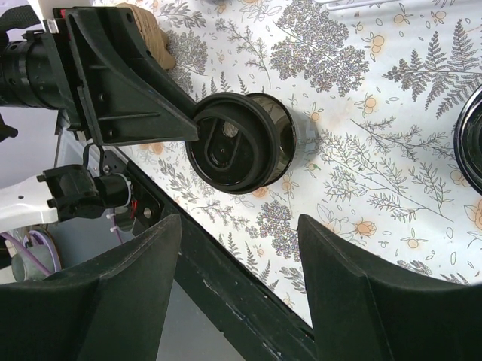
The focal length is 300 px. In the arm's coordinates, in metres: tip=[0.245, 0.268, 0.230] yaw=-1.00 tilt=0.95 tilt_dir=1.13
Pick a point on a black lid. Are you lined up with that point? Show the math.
Black lid: pixel (235, 154)
Spot straight below the gripper: (359, 184)
Gap right in the picture: about -0.061 m
Gap up in the picture: about 0.033 m
Picture right, in the arm's axes = (cos(yaw), sin(yaw)) = (cos(-1.00), sin(-1.00)) = (0.540, -0.841)
Picture up, in the arm's axes = (-sin(yaw), cos(yaw)) = (0.841, 0.540)
Move = gap right * picture right + gap up * picture up = -0.061 * (0.540, -0.841) + 0.033 * (0.841, 0.540) = (-0.005, 0.069) m
Target = tip + move = (0.245, 0.268) + (-0.005, 0.069) = (0.240, 0.337) m
Length of the move = sqrt((-0.005)^2 + 0.069^2) = 0.069 m
Lined up (within 0.02 m)? 0.069 >= 0.02, so no
